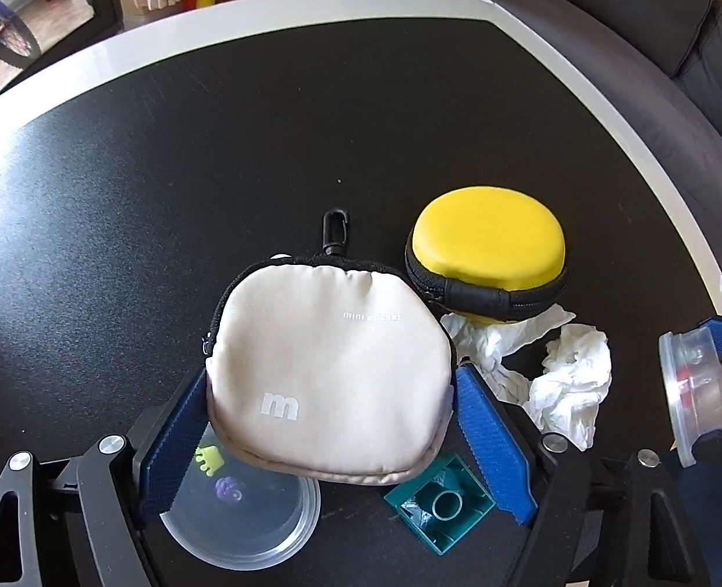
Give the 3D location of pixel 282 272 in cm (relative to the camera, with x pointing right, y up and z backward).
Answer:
(-2.7, 0.7, -12.1)

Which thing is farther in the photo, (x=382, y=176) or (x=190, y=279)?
(x=382, y=176)

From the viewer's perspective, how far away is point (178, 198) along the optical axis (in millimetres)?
168

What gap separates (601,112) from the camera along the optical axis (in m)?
0.302

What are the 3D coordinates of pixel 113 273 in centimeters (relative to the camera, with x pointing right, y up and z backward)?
(-12.2, 0.9, -14.7)

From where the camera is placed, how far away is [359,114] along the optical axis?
213 millimetres

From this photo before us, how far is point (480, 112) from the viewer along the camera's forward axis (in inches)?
9.44

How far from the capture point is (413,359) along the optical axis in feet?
0.368

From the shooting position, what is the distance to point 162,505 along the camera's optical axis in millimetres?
64

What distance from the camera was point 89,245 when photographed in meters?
0.149

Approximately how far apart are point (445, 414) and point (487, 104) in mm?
246

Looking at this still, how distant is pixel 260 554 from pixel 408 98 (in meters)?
0.276

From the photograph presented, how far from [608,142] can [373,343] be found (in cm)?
34.2

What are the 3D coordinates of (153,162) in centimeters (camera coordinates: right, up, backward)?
(-12.0, 7.6, -17.3)

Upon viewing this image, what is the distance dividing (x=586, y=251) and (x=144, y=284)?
26.5cm

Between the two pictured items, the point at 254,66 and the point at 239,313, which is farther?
the point at 254,66

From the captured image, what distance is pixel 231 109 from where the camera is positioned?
198 millimetres

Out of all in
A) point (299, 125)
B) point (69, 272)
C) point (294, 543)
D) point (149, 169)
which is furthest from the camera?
point (299, 125)

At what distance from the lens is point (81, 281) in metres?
0.141

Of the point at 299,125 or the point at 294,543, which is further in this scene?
the point at 299,125

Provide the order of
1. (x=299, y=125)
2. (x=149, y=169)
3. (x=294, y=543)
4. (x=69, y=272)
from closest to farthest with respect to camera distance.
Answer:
1. (x=294, y=543)
2. (x=69, y=272)
3. (x=149, y=169)
4. (x=299, y=125)

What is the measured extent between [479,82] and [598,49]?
49.3 cm

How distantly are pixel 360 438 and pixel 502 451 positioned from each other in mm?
41
